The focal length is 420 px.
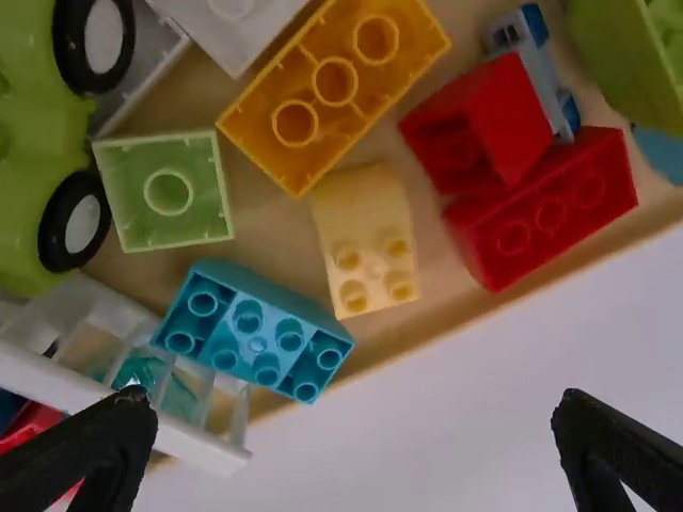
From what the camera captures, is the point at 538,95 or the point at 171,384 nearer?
the point at 538,95

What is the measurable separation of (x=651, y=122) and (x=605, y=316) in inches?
4.28

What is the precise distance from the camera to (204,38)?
0.117m

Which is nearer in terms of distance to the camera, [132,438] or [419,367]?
[132,438]

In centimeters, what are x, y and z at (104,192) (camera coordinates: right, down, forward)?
(-7.2, -2.0, 12.1)

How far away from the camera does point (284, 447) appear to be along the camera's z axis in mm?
196

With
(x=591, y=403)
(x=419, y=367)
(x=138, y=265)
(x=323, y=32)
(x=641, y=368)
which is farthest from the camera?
(x=641, y=368)

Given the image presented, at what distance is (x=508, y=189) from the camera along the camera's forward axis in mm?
133

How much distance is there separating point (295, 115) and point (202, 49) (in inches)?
1.48

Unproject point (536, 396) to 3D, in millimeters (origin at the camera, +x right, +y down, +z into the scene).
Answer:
(97, 71, 217)

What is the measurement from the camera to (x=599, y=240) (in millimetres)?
183

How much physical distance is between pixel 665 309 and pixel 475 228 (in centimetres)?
14.0

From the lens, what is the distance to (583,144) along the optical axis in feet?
0.478

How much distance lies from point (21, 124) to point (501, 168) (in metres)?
0.129

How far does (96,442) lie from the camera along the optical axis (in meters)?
0.074

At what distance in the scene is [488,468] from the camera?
230mm

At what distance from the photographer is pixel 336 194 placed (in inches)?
5.54

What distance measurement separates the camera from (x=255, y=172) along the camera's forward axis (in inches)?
5.71

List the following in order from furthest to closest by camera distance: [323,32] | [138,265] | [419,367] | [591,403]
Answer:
[419,367]
[138,265]
[323,32]
[591,403]

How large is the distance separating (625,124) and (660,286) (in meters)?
0.090

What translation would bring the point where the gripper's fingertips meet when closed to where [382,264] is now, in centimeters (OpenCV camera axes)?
(1.1, -3.3, 5.2)

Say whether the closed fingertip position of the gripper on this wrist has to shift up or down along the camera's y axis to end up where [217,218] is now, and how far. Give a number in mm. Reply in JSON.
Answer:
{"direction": "up", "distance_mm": 47}

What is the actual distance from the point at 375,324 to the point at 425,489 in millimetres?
113

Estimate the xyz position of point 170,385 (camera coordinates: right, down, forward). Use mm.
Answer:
(-71, 50, 163)

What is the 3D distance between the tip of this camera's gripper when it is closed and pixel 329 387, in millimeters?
85

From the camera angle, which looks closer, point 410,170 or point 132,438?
point 132,438

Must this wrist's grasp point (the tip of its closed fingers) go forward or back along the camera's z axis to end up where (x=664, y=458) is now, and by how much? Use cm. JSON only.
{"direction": "back", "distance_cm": 3.1}
